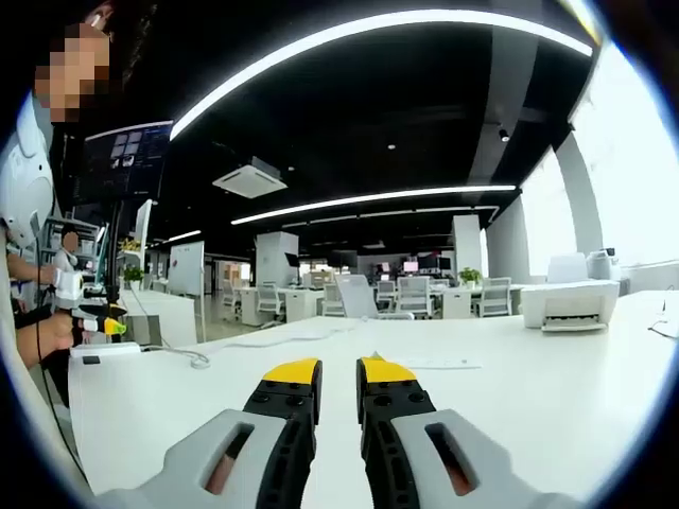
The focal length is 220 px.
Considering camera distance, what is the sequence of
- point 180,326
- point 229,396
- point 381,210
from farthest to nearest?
point 381,210, point 180,326, point 229,396

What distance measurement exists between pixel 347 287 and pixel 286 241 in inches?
150.22

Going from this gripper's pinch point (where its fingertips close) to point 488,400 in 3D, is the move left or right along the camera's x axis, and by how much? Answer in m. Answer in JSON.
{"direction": "right", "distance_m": 0.224}

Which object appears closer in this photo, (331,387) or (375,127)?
(331,387)

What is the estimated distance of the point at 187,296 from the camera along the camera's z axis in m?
2.10

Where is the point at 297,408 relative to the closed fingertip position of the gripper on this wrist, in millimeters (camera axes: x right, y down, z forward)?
(-25, -6, -68)

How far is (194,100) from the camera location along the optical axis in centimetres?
149.6

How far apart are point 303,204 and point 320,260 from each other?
1.39 m

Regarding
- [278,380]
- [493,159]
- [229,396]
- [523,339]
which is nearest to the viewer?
[278,380]

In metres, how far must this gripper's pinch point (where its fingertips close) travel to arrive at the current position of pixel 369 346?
0.55

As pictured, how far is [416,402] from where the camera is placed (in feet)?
0.22

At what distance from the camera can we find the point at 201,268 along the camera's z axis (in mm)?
2035

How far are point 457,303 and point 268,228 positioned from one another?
416.2cm

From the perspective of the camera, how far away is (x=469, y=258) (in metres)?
4.79

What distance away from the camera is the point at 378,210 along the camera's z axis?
471.0 cm

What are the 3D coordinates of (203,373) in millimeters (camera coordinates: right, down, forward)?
(-278, 238, 350)

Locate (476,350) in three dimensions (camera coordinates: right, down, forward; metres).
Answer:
(0.367, 0.248, 0.476)

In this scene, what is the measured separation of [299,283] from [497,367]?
4710mm

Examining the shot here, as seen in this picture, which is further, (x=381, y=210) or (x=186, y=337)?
(x=381, y=210)

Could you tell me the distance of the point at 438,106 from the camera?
1.86 meters

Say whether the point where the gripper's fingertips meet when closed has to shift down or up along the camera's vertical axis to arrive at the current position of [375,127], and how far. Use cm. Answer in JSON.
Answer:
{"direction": "up", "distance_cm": 163.0}

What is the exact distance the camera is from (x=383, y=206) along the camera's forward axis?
15.255ft

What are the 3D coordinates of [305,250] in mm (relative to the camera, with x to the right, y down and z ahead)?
(-801, -161, 5236)

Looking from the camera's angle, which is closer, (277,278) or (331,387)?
(331,387)

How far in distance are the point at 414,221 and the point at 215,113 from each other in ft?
15.09

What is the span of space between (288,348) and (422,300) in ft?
8.48

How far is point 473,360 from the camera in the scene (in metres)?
0.42
